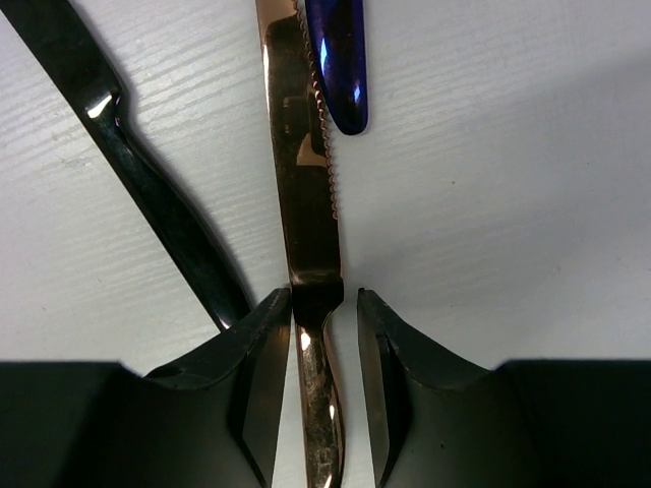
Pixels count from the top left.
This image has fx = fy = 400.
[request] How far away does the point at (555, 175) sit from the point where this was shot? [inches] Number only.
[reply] 5.3
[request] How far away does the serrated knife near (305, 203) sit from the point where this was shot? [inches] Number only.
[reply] 5.3
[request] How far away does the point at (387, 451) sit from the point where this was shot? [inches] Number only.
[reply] 3.0
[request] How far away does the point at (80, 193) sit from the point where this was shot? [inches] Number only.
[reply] 5.6
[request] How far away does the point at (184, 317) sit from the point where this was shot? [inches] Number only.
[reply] 6.0
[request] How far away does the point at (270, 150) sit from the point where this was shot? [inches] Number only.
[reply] 5.3
